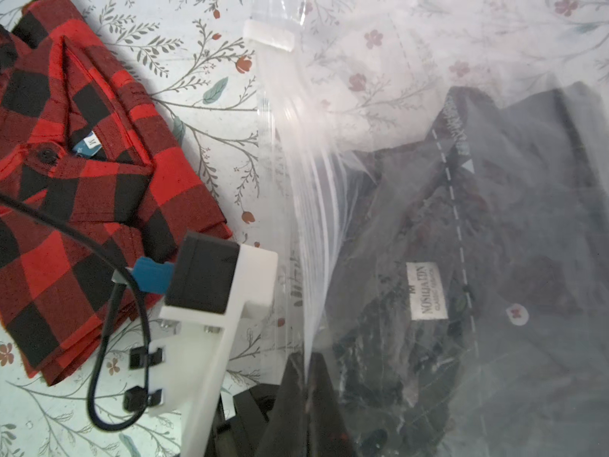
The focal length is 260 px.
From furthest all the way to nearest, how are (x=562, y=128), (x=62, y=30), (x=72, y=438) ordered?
(x=62, y=30)
(x=72, y=438)
(x=562, y=128)

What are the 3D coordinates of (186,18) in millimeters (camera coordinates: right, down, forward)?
(-118, -195, 253)

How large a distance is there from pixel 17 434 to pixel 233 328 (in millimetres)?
267

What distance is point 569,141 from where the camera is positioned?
18.4cm

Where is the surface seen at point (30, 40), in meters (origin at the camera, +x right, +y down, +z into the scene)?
(-0.271, -0.173, 0.250)

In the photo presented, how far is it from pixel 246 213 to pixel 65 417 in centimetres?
21.8

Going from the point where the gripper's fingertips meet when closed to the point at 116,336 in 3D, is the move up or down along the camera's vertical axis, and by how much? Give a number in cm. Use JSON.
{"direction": "down", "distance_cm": 3.6}

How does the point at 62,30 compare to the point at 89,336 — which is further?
the point at 62,30

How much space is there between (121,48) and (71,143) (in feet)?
0.357

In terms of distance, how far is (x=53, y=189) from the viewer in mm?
214

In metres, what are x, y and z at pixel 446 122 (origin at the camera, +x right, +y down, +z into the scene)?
(0.110, -0.077, 0.197)

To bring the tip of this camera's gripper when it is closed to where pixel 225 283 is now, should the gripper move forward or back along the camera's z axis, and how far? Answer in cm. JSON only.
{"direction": "forward", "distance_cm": 1.8}

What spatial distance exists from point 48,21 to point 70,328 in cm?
27.4

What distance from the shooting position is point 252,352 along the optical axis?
0.199 meters

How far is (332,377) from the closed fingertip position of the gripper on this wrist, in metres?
0.097

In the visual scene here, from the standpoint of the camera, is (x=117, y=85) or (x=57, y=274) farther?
(x=117, y=85)

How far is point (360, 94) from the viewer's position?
0.698ft

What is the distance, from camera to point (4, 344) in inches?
9.14

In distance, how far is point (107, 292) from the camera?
19.1 cm

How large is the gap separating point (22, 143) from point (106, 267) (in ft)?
0.441

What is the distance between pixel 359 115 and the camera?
8.24 inches

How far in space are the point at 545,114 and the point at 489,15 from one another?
9.0cm

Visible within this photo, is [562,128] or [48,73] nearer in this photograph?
[562,128]

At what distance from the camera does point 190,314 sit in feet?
0.359

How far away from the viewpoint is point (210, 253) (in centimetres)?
11.4

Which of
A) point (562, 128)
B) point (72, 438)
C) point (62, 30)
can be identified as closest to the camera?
point (562, 128)

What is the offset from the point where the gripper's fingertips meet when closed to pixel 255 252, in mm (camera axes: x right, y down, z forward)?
(-24, -39, 23)
